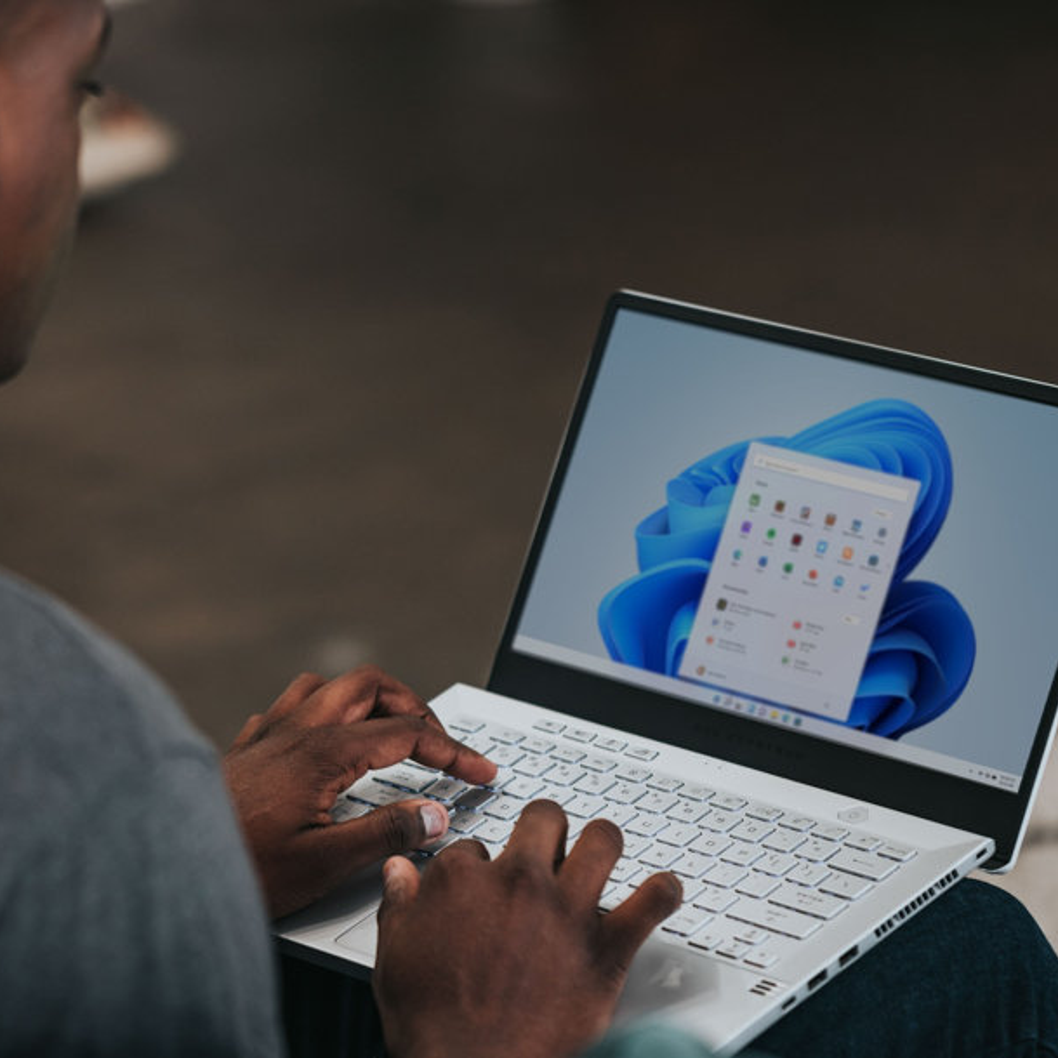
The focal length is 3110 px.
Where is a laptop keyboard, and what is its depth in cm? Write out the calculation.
Location: (662, 831)
Edges: (369, 773), (871, 893)
Apparent size = √((871 − 369)² + (893 − 773)²) = 516 px
Physical size ≈ 24.8 cm
Depth = focal length × physical size / apparent size = 3110 × 24.8 / 516 = 149.5 cm
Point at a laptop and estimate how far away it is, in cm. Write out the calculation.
Location: (780, 647)
Edges: (365, 970), (1006, 376)
Apparent size = √((1006 − 365)² + (970 − 376)²) = 874 px
Physical size ≈ 43.9 cm
Depth = focal length × physical size / apparent size = 3110 × 43.9 / 874 = 156.2 cm
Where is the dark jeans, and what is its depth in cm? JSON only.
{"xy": [859, 1011], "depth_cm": 146.4}
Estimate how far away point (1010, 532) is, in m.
1.558
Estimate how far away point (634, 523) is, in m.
1.619
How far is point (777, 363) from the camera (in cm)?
161.5
